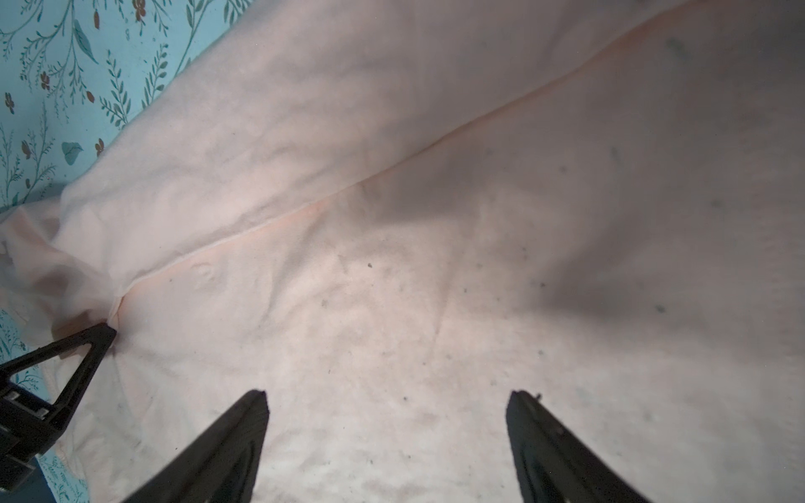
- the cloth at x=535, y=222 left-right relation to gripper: Right.
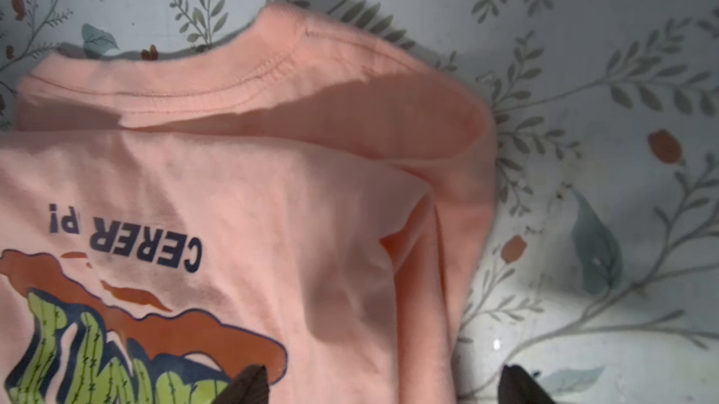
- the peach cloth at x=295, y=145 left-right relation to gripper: Left.
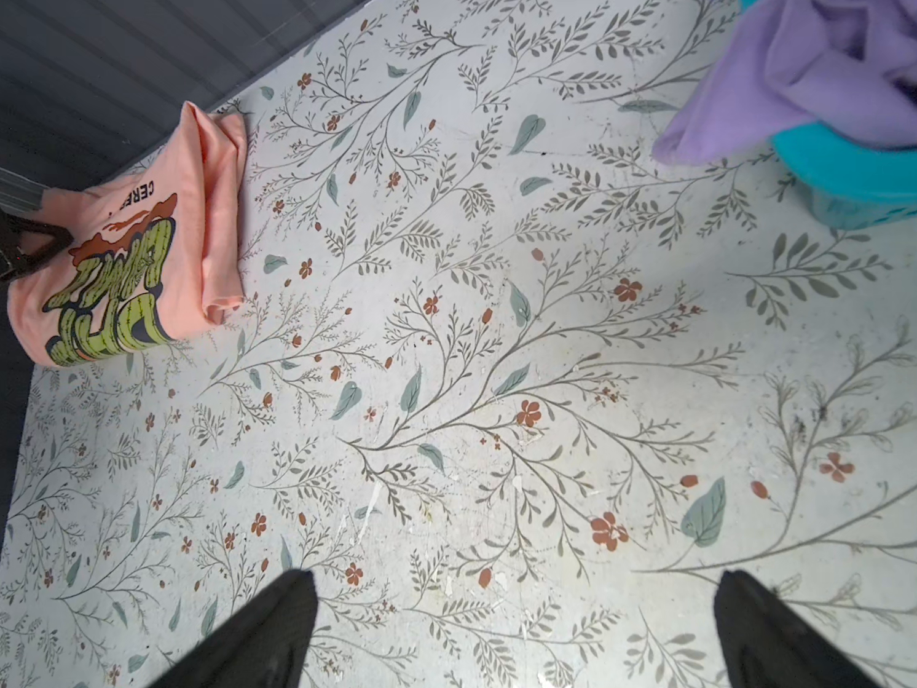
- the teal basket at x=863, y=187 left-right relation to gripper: Right.
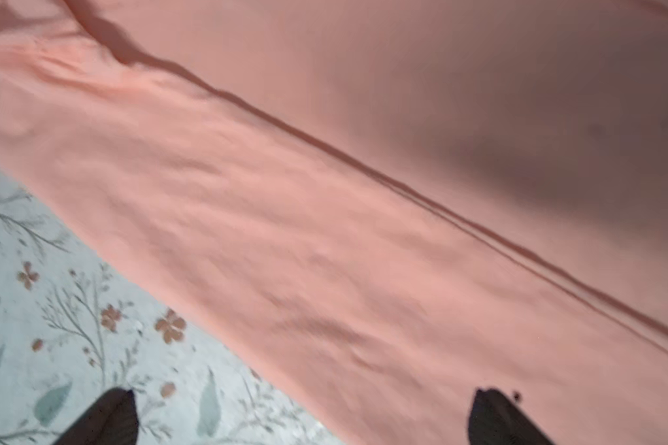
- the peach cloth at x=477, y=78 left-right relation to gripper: Right.
